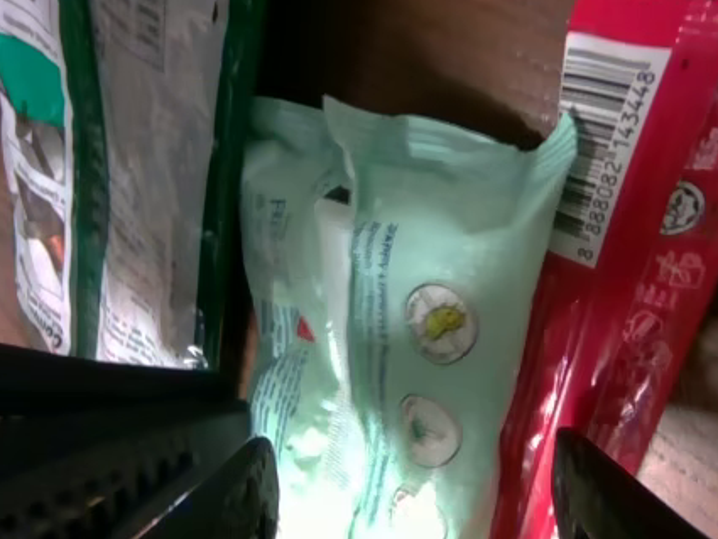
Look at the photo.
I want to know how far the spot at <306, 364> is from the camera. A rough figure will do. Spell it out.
One hundred sixteen millimetres
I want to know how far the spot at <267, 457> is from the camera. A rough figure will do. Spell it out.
Ninety-three millimetres
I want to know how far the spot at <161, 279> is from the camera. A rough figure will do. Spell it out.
One hundred sixty-four millimetres
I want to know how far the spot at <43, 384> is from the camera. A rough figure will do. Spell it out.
One hundred twenty-one millimetres
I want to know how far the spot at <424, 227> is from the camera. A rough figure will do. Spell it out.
Eighty-seven millimetres
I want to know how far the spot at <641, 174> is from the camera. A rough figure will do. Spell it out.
Seventy-eight millimetres
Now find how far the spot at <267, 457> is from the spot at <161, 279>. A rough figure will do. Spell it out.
Eighty-seven millimetres
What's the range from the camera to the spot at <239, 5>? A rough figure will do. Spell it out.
One hundred fourteen millimetres
